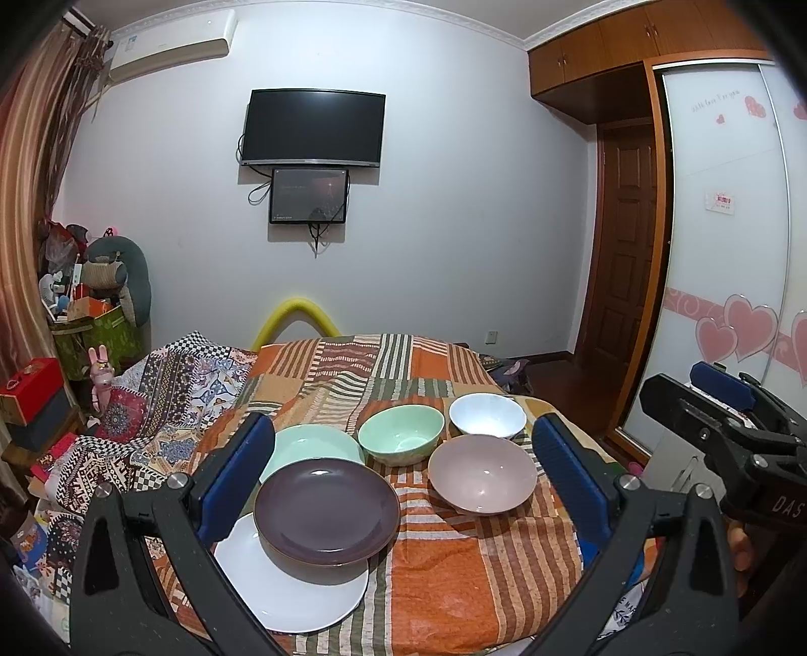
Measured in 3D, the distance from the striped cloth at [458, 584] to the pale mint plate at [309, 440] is 360 millimeters.
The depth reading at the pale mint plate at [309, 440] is 520 millimeters.
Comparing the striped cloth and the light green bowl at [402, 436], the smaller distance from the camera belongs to the striped cloth.
